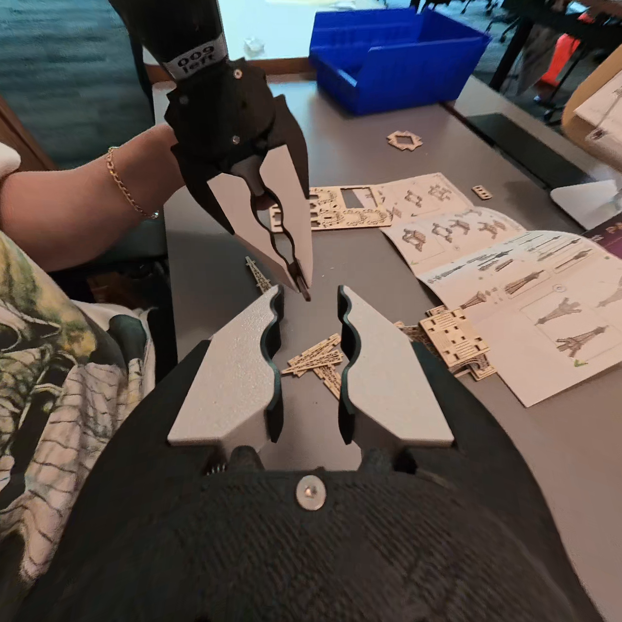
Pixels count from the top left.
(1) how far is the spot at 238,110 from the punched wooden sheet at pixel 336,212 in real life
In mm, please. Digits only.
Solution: 208
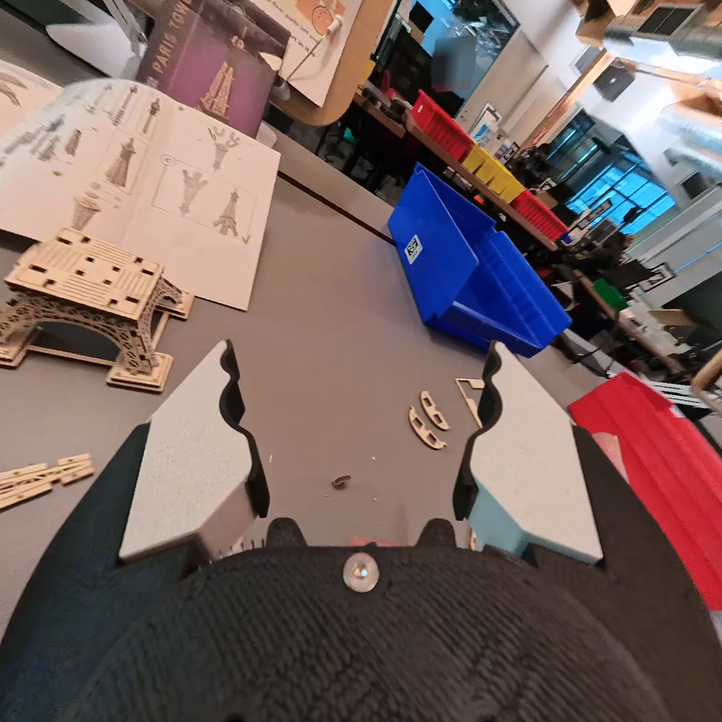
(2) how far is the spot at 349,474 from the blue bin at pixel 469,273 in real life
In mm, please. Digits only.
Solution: 253
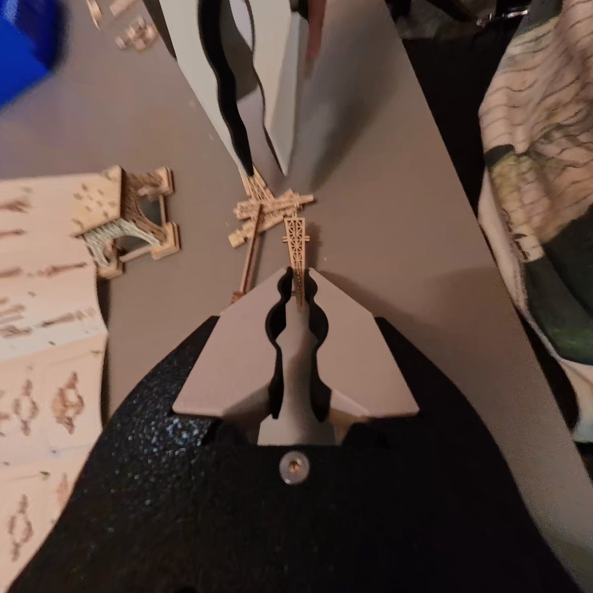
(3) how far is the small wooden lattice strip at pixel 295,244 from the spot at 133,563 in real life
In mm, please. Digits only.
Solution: 139
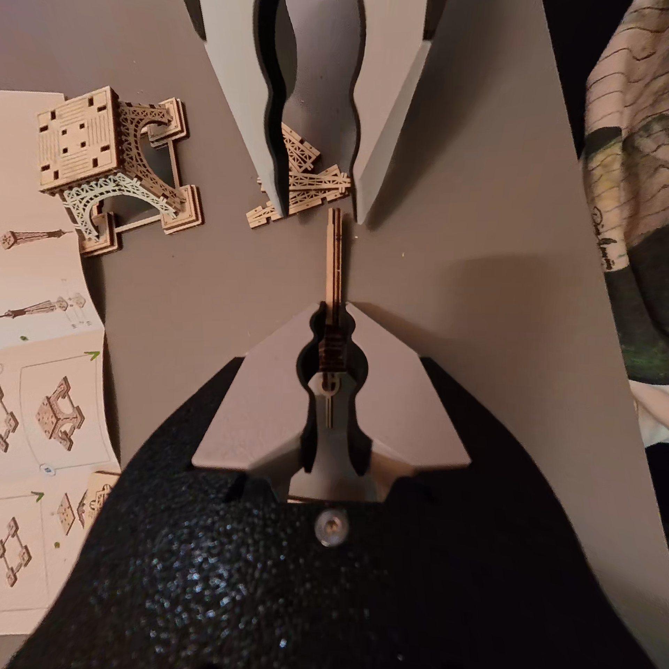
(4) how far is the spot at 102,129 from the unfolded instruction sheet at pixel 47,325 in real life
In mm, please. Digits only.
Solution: 121
